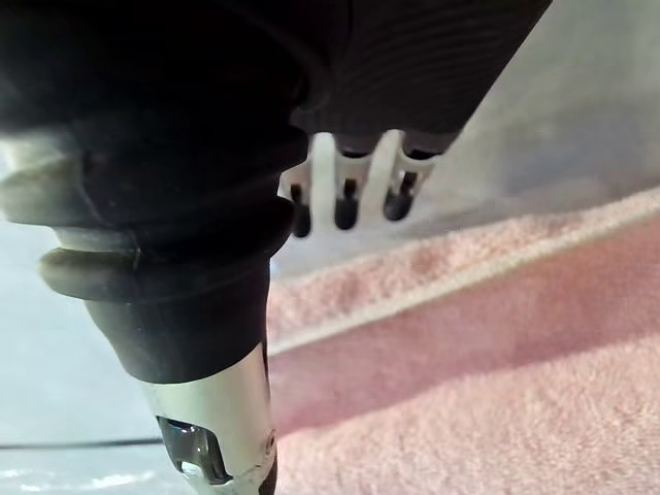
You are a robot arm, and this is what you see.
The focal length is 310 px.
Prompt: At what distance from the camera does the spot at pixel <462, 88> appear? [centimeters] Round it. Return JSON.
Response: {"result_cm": 7}

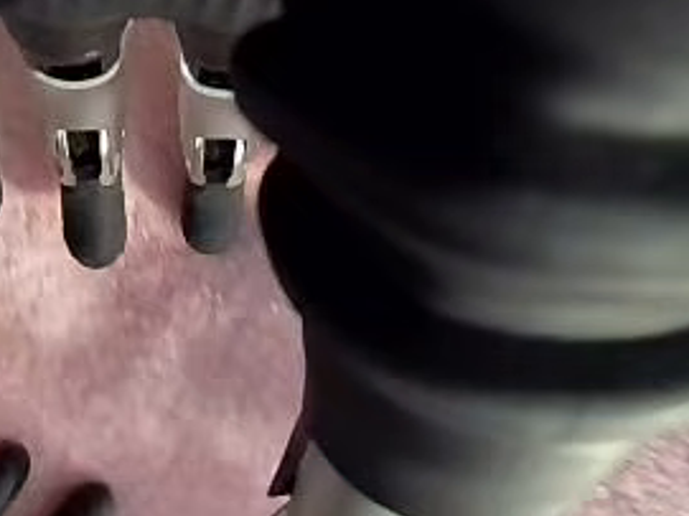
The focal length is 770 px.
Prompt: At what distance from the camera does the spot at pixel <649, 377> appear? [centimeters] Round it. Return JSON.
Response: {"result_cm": 7}

